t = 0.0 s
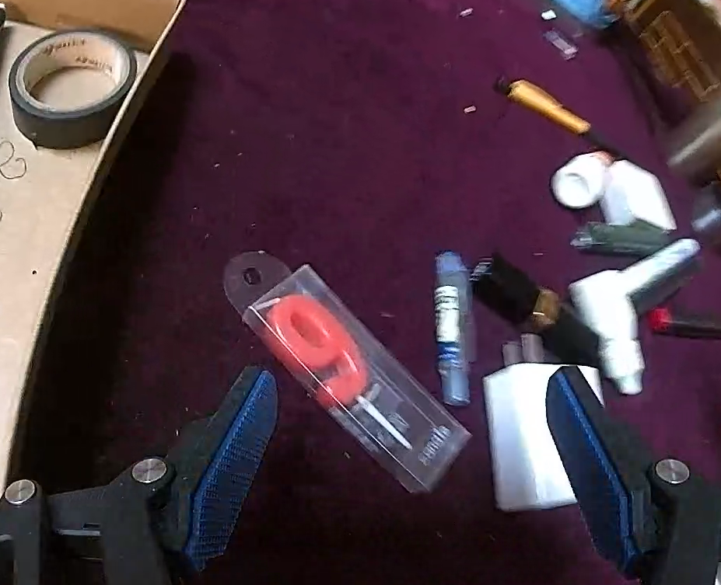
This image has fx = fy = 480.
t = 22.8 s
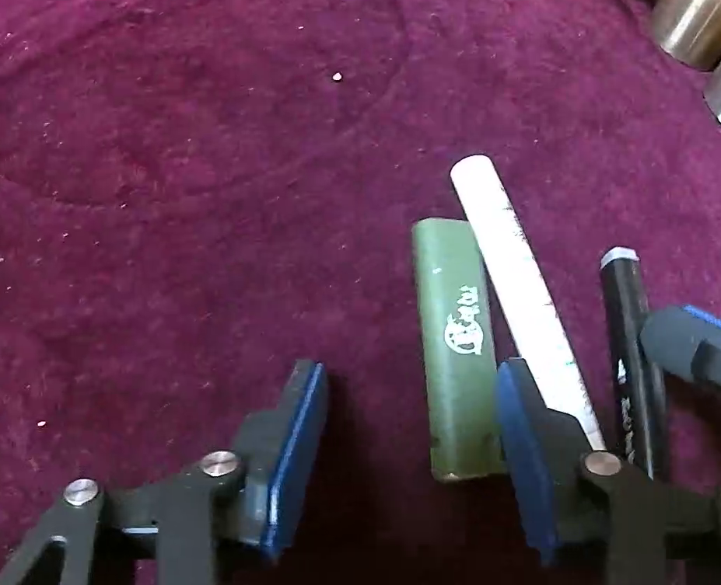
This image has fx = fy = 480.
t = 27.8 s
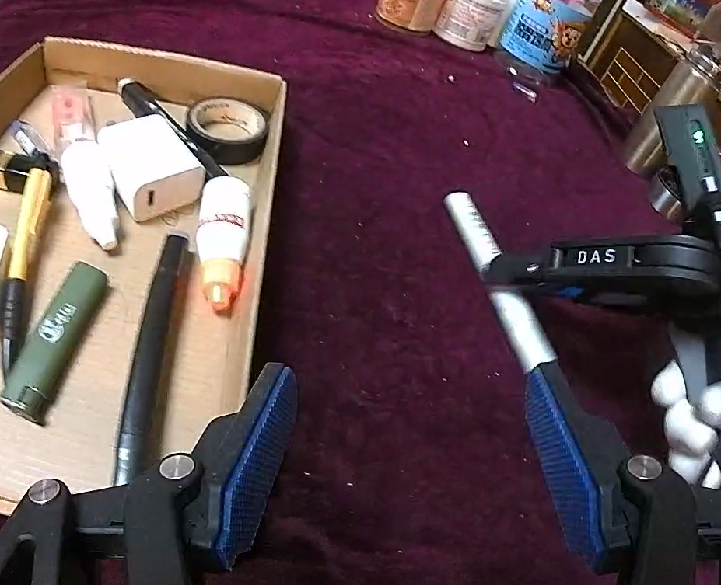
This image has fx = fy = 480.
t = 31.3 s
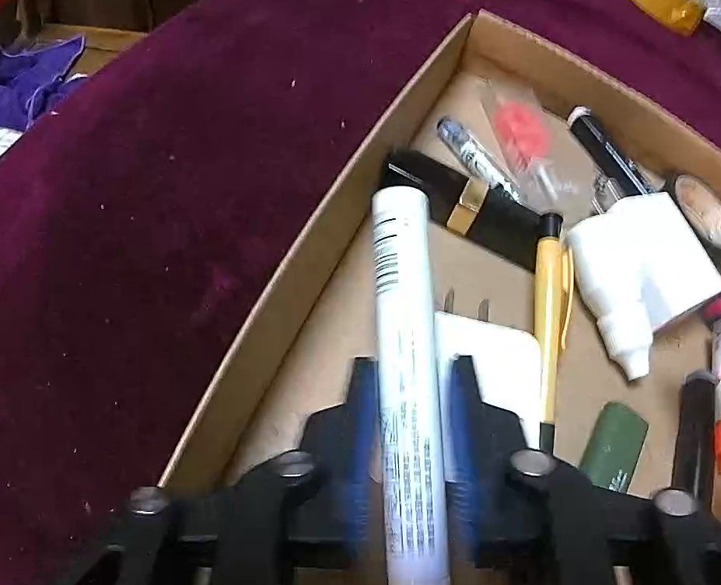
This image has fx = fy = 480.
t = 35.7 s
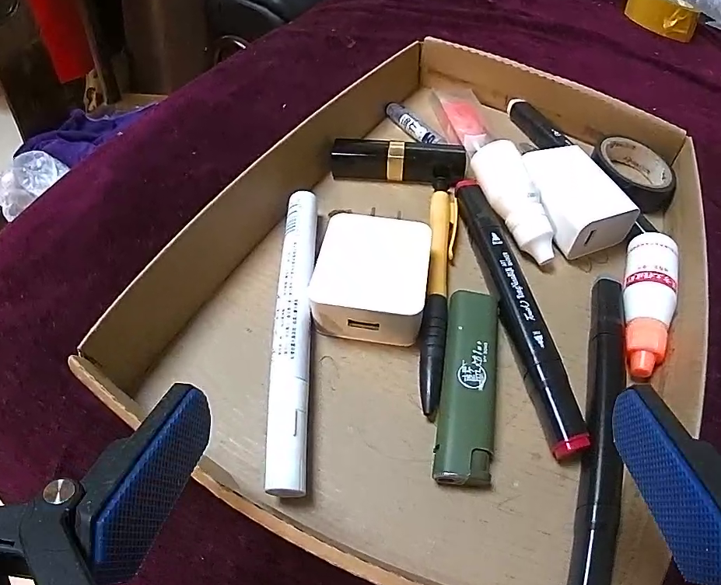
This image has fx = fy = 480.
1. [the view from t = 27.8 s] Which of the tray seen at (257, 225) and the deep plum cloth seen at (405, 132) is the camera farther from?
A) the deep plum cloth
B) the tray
A
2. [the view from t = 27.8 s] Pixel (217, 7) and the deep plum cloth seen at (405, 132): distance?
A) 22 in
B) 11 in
B
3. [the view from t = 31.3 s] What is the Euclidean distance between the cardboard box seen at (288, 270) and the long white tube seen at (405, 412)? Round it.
2 in
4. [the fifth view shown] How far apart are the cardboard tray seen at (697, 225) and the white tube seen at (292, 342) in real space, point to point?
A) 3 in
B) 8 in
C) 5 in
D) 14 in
B
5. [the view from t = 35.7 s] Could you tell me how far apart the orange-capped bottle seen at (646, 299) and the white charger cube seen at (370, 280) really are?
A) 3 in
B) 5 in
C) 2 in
B
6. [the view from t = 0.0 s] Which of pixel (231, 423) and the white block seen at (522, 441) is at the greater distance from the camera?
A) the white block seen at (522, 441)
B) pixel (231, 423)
A
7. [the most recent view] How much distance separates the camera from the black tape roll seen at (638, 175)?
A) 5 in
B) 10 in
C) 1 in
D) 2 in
B
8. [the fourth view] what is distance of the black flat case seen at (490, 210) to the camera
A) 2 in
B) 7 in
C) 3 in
B
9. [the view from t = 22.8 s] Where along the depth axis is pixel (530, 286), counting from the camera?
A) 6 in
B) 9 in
A
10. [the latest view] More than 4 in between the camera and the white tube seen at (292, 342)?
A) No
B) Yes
B
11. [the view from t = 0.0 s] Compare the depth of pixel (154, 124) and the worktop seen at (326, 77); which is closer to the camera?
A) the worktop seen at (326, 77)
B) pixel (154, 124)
B
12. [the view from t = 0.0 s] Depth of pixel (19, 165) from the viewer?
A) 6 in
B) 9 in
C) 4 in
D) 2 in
A
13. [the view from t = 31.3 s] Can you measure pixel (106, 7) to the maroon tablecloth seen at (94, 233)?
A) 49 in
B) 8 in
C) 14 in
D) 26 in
A
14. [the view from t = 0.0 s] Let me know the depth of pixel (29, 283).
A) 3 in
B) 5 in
B
